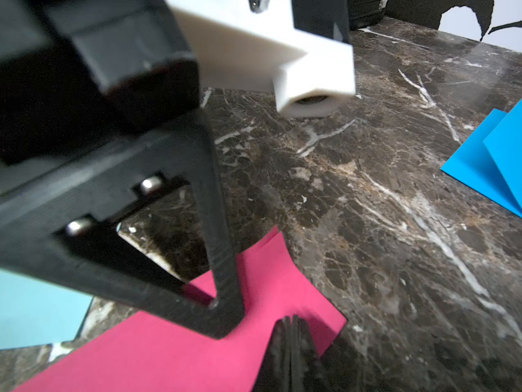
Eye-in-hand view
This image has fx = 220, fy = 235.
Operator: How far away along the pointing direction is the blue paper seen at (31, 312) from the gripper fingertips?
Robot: 0.7 cm
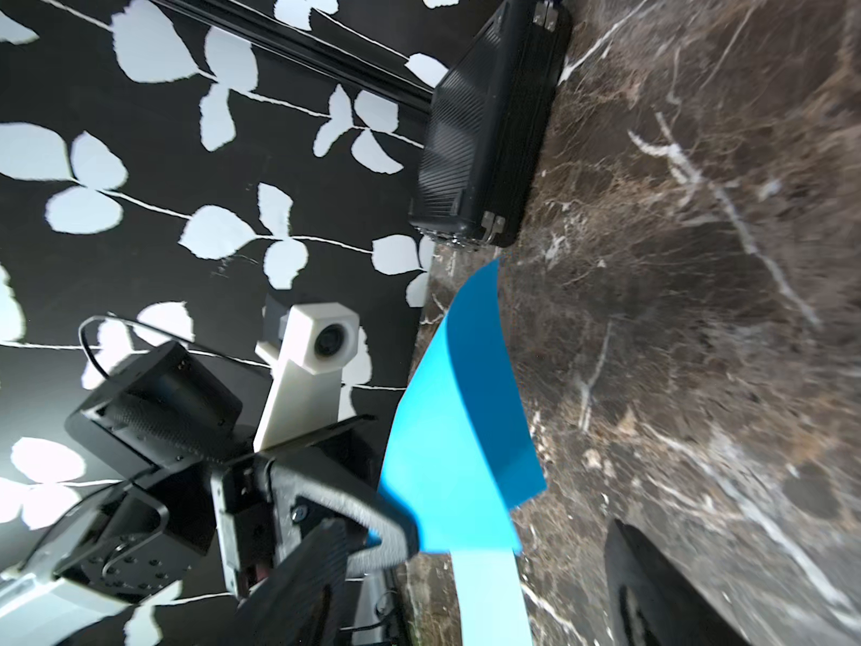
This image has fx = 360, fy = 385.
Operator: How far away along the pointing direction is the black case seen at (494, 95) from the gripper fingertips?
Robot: 32.2 cm
